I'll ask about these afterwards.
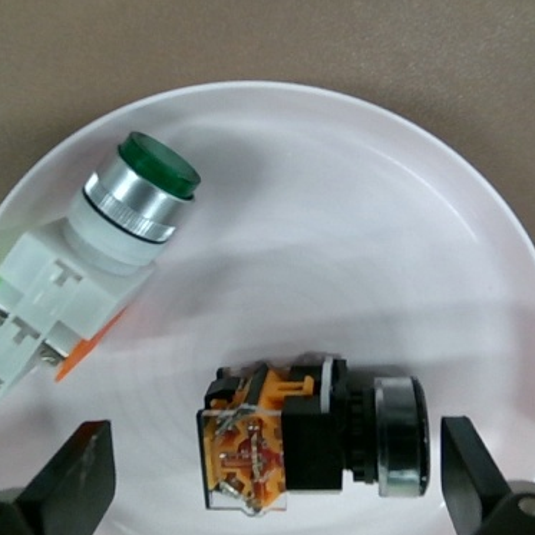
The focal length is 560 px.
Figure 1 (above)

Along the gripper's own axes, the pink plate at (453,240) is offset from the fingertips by 2 inches right, 2 inches up and 1 inch forward.
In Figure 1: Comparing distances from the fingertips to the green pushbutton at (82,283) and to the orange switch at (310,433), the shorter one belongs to the orange switch.
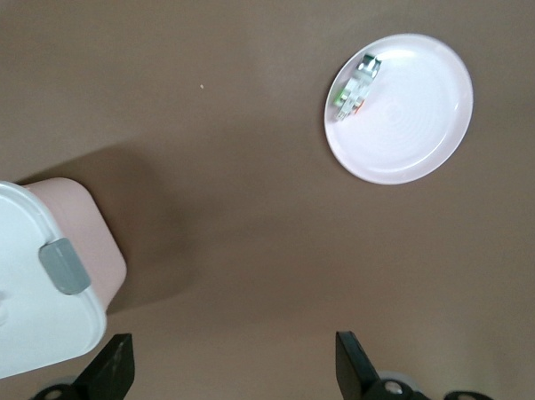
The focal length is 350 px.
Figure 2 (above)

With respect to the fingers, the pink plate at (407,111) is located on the right.
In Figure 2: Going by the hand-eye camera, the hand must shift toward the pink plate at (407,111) up.
